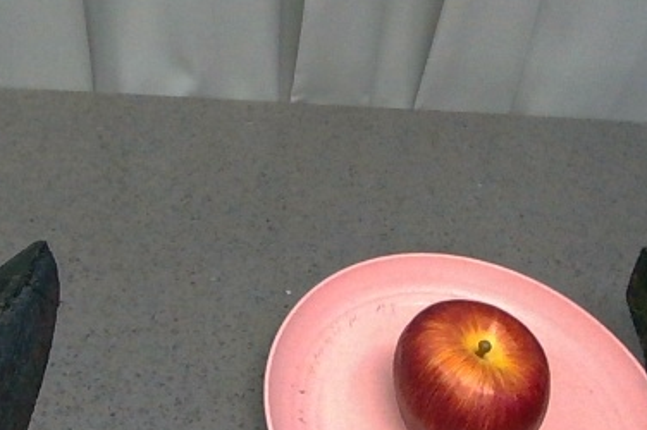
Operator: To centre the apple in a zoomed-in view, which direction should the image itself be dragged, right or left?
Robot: Left.
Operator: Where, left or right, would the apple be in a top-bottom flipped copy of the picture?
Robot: Right.
